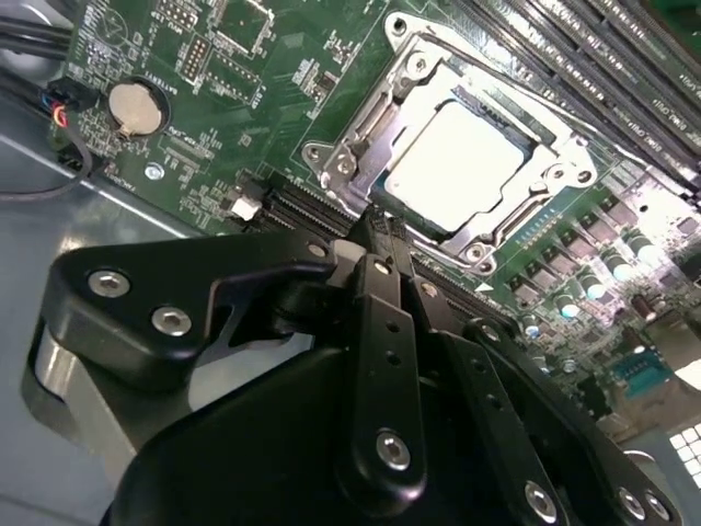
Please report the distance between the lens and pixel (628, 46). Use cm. 14.5
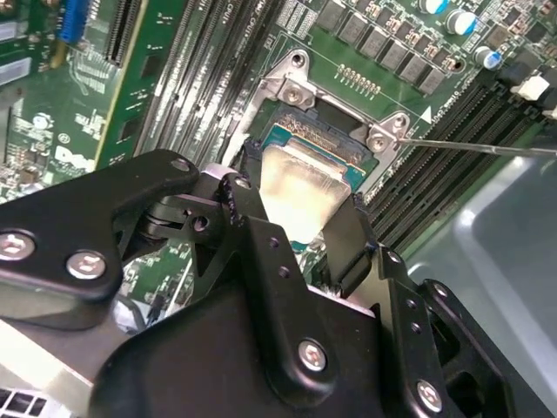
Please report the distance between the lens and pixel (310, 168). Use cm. 14.2
